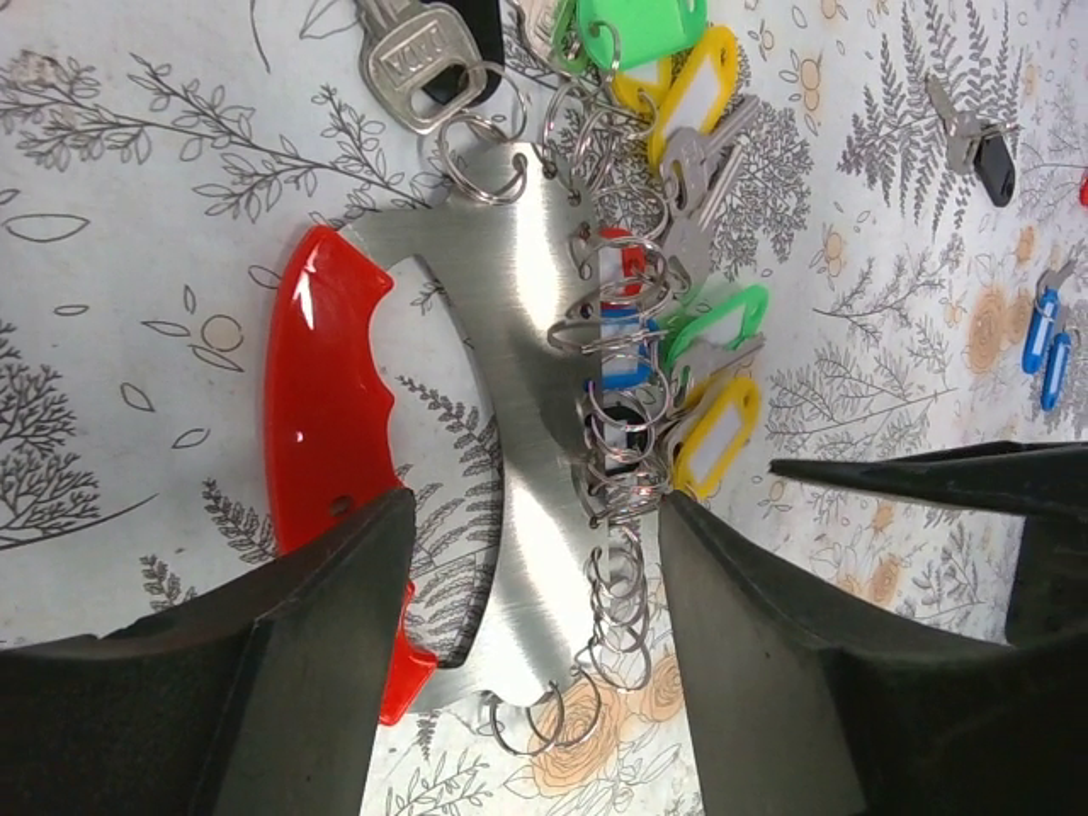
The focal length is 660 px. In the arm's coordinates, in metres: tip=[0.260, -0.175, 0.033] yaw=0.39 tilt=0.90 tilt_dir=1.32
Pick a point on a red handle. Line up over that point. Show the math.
Red handle: at (327, 395)
Spot straight below the gripper: (475, 474)
Error right in the image ≈ -0.038 m
Error up in the image ≈ 0.024 m
Image right, in the arm's axes = (cos(yaw), sin(yaw)) = (cos(0.39), sin(0.39)) = (0.925, 0.380)
Image up, in the arm's axes = (-sin(yaw), cos(yaw)) = (-0.380, 0.925)
Move = error right * image right + error up * image up = -0.038 * (0.925, 0.380) + 0.024 * (-0.380, 0.925) = (-0.044, 0.008) m
Goal = tip + move = (0.260, -0.175) + (-0.044, 0.008) = (0.216, -0.167) m
Length of the move = sqrt((-0.044)^2 + 0.008^2) = 0.045 m
Already lined up (within 0.02 m)? 0.045 >= 0.02, so no
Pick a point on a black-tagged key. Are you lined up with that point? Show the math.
Black-tagged key: at (995, 169)
Spot straight below the gripper: (475, 474)
Error right in the image ≈ 0.275 m
Error up in the image ≈ 0.102 m
Image right, in the arm's axes = (cos(yaw), sin(yaw)) = (cos(0.39), sin(0.39)) = (0.925, 0.380)
Image up, in the arm's axes = (-sin(yaw), cos(yaw)) = (-0.380, 0.925)
Move = error right * image right + error up * image up = 0.275 * (0.925, 0.380) + 0.102 * (-0.380, 0.925) = (0.216, 0.199) m
Goal = tip + move = (0.260, -0.175) + (0.216, 0.199) = (0.476, 0.024) m
Length of the move = sqrt(0.216^2 + 0.199^2) = 0.294 m
Lined up (within 0.02 m)? 0.294 >= 0.02, so no
